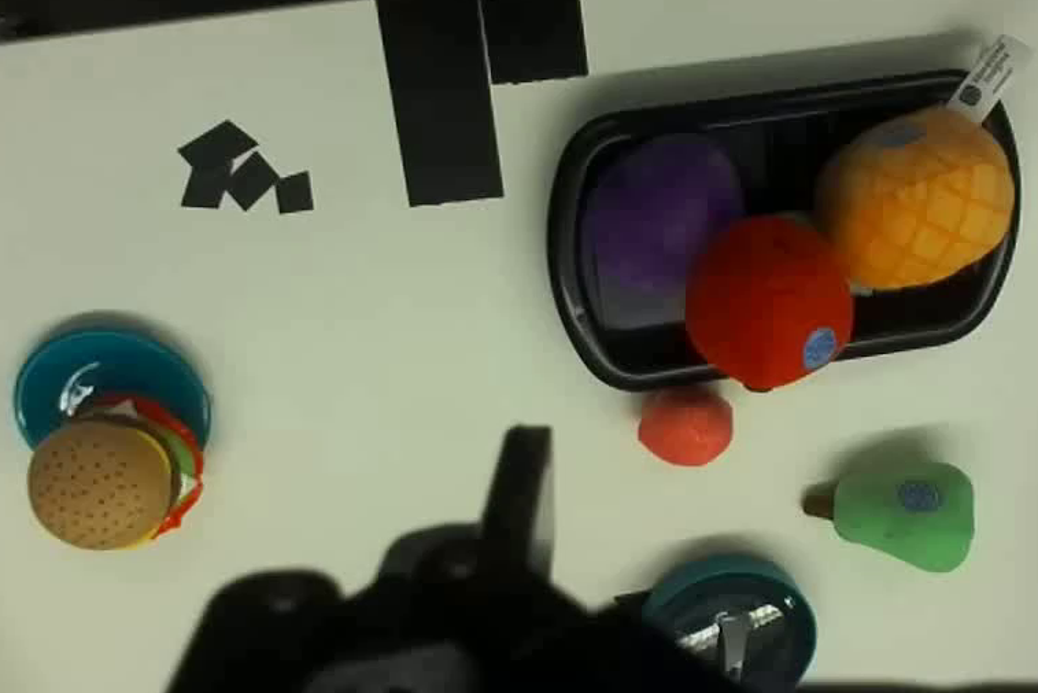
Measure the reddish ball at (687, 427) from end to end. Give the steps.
Physical size ~ 5.2 cm
Edges: (639, 427), (732, 427)
Size in the image = 732 - 639 = 93 px
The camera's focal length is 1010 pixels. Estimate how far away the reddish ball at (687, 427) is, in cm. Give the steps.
Depth = focal length * physical size / size in the image = 1010 * 5.2 / 93 = 56.5 cm
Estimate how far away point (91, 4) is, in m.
1.230
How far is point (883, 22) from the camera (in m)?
0.523
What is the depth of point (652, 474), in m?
0.611
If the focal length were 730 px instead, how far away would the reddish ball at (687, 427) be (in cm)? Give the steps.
Depth = focal length * physical size / size in the image = 730 * 5.2 / 93 = 40.8 cm
